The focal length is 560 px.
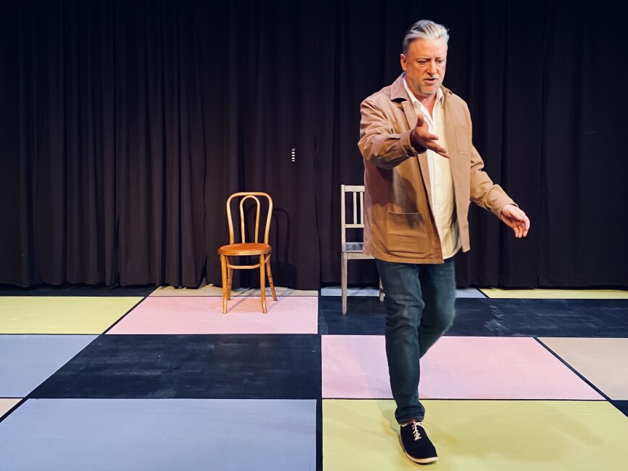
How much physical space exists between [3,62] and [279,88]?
7.38ft

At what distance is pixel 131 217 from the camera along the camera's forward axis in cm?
459

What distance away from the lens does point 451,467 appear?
5.84ft

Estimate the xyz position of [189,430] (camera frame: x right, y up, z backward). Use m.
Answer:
(-0.45, -0.71, -2.03)

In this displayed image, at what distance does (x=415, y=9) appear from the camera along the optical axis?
4353 mm

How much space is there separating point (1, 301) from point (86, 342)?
4.97ft

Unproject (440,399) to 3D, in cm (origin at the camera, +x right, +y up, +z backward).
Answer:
(52, -68, -230)

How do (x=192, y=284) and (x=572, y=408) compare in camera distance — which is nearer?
(x=572, y=408)

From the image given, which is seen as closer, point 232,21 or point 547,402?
point 547,402

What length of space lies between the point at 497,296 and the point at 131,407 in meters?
2.97

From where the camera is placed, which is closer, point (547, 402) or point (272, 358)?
point (547, 402)

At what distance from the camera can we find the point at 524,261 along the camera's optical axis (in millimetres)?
4545

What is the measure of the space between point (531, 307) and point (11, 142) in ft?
14.0

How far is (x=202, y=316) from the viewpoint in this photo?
12.0 ft

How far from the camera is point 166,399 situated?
2.31 m

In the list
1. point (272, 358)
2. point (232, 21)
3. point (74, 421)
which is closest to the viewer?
point (74, 421)

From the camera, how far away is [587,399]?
7.57 ft

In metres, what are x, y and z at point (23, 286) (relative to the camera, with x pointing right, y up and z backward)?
(-2.36, -0.41, -4.52)

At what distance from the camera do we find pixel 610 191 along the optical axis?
14.8 ft

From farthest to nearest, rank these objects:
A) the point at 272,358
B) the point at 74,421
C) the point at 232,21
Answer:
the point at 232,21 → the point at 272,358 → the point at 74,421

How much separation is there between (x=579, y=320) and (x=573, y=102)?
189cm

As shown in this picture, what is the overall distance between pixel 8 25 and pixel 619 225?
519 centimetres

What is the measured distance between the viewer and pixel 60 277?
181 inches
